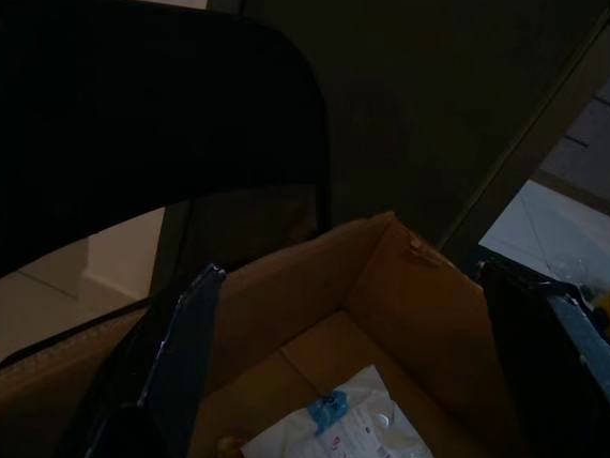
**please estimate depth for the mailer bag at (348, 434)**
39.0 centimeters

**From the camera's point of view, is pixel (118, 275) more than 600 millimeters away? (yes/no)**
yes

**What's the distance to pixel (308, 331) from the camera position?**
50.1 centimeters

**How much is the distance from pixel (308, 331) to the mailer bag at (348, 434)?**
13.4 centimeters

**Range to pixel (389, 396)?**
42.5 centimeters

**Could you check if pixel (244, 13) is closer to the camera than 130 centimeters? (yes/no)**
yes

